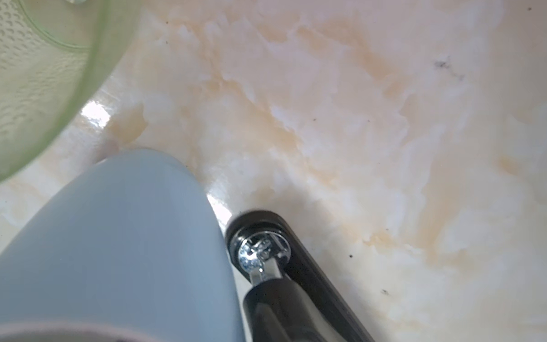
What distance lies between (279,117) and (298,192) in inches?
1.65

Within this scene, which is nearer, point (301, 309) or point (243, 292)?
point (301, 309)

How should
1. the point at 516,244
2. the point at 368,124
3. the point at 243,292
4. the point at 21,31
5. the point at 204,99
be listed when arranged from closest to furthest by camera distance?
the point at 21,31
the point at 204,99
the point at 368,124
the point at 243,292
the point at 516,244

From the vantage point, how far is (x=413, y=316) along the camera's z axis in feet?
0.76

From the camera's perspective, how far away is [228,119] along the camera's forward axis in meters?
0.14

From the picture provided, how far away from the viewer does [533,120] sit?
0.609 ft

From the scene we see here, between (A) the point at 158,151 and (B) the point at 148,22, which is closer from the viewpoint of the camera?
(B) the point at 148,22

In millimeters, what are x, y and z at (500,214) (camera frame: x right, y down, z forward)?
(123, 22, 209)

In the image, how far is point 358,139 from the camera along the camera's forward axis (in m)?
0.17

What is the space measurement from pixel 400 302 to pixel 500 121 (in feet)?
0.38

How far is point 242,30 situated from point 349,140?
0.246 feet

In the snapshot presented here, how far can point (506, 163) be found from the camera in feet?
0.64

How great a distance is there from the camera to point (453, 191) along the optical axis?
0.19m

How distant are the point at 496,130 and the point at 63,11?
0.695 feet

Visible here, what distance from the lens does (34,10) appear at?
0.331 ft

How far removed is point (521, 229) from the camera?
0.713 feet

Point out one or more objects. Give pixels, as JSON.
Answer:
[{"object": "light-blue mug", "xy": [116, 246]}]

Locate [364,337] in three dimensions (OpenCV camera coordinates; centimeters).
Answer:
(5.5, 10.0, 22.3)
